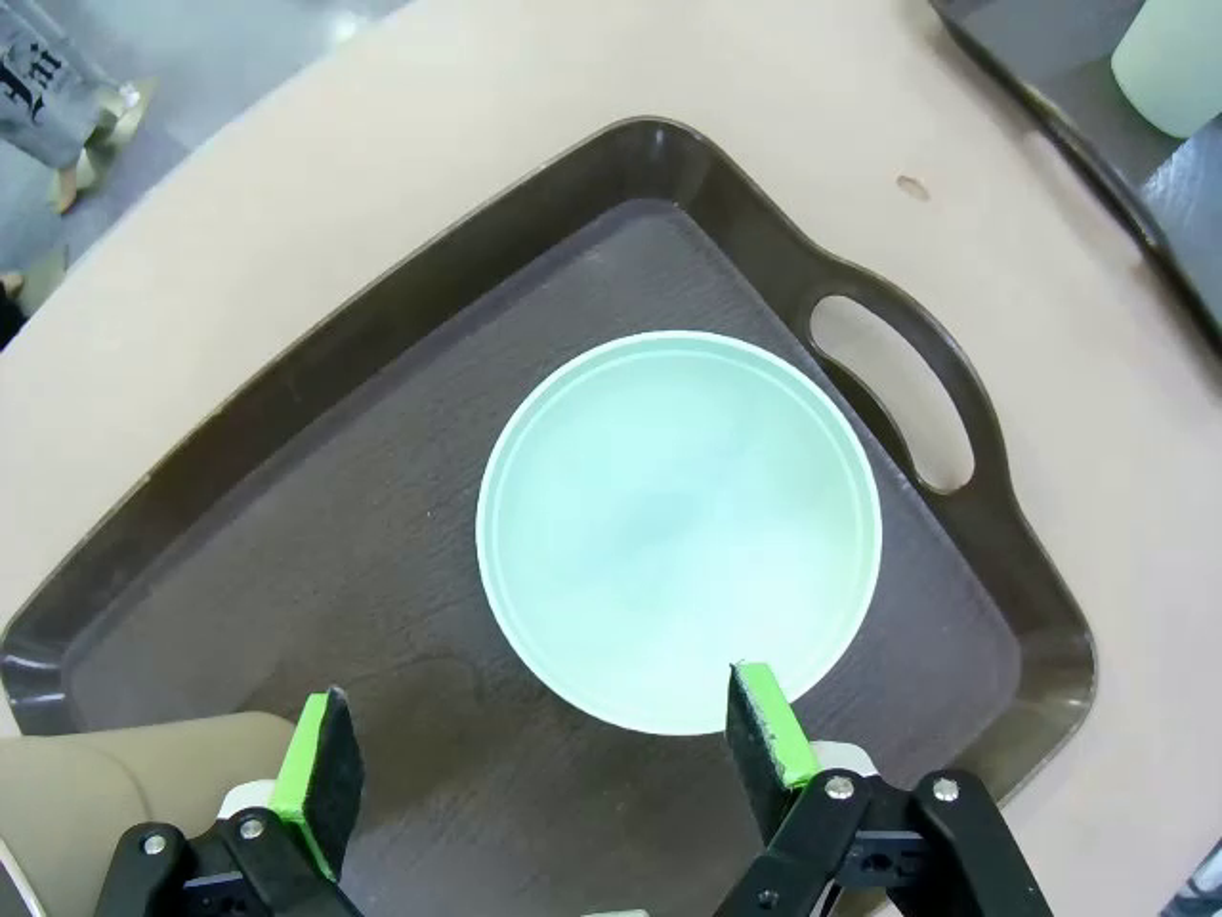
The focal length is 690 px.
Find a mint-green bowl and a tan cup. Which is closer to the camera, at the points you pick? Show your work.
Mint-green bowl: pixel (678, 533), depth: about 23.1 cm
Tan cup: pixel (115, 784), depth: about 12.1 cm
Compare the depths: 12.1 < 23.1
Closer to the camera: tan cup
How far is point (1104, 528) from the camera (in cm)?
23.4
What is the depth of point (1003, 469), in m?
0.21
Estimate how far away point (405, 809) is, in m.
0.23
